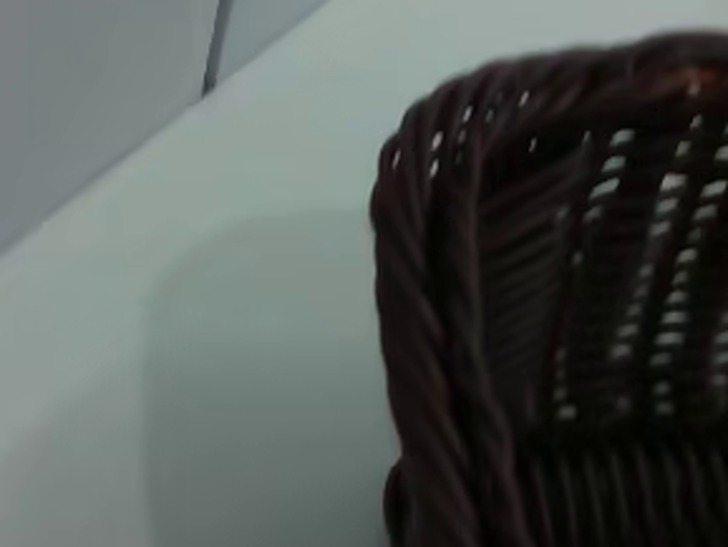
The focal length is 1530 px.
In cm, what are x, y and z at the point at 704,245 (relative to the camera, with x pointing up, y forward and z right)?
(0.5, 30.6, 6.5)

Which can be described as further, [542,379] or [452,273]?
[542,379]

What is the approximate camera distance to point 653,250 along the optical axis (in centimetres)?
30.3

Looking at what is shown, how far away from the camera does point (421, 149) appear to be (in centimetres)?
24.7

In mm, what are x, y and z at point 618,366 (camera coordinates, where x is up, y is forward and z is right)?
(-20, 332, 53)

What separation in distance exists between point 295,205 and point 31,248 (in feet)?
0.215

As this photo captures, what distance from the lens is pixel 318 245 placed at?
0.366 meters

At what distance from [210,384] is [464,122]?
11.1 cm

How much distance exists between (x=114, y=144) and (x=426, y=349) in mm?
155

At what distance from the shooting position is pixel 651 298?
1.037ft

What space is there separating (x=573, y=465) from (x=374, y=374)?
48mm

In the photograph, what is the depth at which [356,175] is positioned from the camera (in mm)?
381

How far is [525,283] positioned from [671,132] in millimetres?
39

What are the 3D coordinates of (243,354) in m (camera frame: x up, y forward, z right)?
(-0.018, 0.345, -0.027)

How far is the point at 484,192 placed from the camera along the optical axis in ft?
0.846

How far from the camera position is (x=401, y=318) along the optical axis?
22.9cm

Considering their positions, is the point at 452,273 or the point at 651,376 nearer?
the point at 452,273

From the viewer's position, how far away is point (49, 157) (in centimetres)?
33.2

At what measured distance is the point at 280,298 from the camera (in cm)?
35.6

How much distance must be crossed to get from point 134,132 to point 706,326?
0.448 ft

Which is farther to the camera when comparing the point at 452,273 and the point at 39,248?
the point at 39,248
